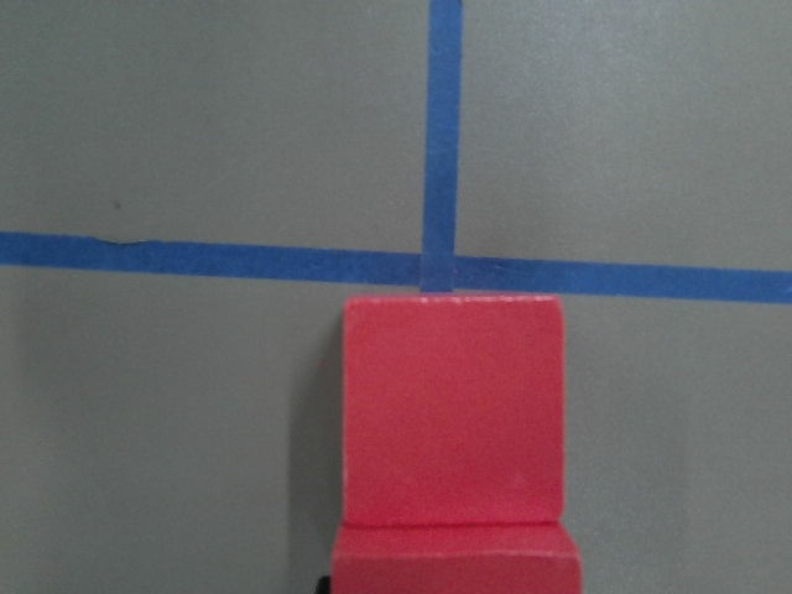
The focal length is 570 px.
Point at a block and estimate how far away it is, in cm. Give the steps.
Position in the image: (454, 376)
Endpoints: (454, 295), (454, 525)
Apparent size = 525 - 295 = 230 px
Actual size ~ 5.4 cm
Depth = focal length * actual size / apparent size = 570 * 5.4 / 230 = 13.4 cm
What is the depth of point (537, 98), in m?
0.17
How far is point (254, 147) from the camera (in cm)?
17.3
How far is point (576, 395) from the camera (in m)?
0.18
